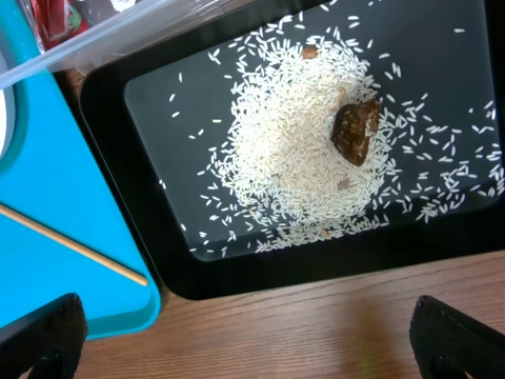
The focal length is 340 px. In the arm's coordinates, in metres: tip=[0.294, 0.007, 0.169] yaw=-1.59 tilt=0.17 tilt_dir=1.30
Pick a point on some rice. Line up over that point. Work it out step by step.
Rice: pixel (291, 158)
Where the gripper would land: (286, 148)
Gap right in the image: about 0.005 m
Gap up in the image: about -0.007 m
Image right, in the arm's axes = (cos(yaw), sin(yaw)) = (cos(-1.59), sin(-1.59)) = (-0.019, -1.000)
Image up, in the arm's axes = (-sin(yaw), cos(yaw)) = (1.000, -0.019)
Move = gap right * image right + gap up * image up = 0.005 * (-0.019, -1.000) + (-0.007) * (1.000, -0.019) = (-0.007, -0.005) m
New position = tip + move = (0.294, 0.007) + (-0.007, -0.005) = (0.287, 0.002) m
Distance to move = sqrt((-0.007)^2 + (-0.005)^2) = 0.009 m
Lined up before moving (within 0.02 m)? 0.009 < 0.02, so yes
